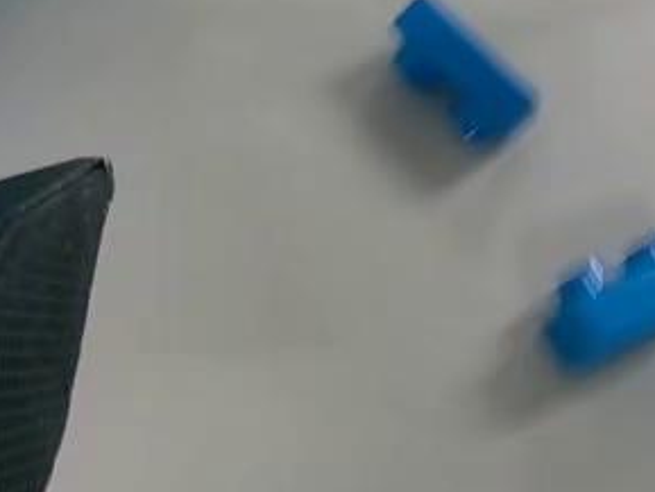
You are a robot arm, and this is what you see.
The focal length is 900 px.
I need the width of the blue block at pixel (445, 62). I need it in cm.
1.5 centimeters.
